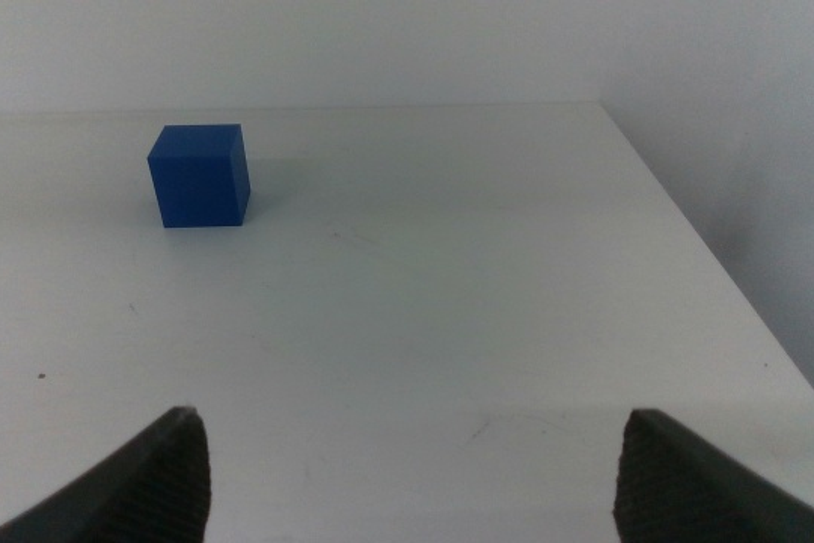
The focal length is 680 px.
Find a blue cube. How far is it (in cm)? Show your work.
Pixel: (196, 157)
Endpoints: (197, 125), (200, 224)
Size in the image = √((200 - 197)² + (224 - 125)²) = 99 px
Physical size ≈ 6.7 cm
Depth = focal length · physical size / size in the image = 680 · 6.7 / 99 = 46.0 cm
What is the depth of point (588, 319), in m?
0.376
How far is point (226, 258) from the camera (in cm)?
43.0
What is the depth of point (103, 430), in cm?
31.6
